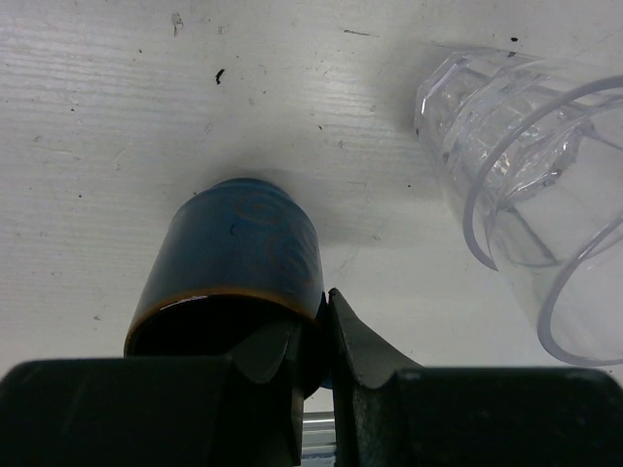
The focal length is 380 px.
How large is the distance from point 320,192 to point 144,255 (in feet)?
0.299

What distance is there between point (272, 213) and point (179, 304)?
4.8 cm

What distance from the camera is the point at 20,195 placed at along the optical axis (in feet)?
0.519

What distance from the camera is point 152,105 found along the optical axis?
143 millimetres

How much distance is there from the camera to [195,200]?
0.489ft

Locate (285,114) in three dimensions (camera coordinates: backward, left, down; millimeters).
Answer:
(-152, 13, -50)

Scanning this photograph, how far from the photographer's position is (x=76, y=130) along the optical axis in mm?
145

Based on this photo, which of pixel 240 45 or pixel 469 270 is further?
pixel 469 270

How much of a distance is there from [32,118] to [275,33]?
95 millimetres

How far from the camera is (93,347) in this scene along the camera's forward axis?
22.3cm

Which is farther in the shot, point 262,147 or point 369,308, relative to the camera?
point 369,308

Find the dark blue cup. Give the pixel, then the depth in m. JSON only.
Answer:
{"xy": [234, 253], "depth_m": 0.117}

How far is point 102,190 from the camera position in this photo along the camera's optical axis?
162mm

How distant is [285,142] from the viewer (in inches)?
6.26

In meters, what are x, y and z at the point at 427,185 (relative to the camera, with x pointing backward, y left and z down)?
(-0.182, -0.052, -0.026)

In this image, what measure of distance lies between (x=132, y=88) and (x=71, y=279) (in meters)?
0.107

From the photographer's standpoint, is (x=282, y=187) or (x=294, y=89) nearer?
(x=294, y=89)

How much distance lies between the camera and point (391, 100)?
154 mm
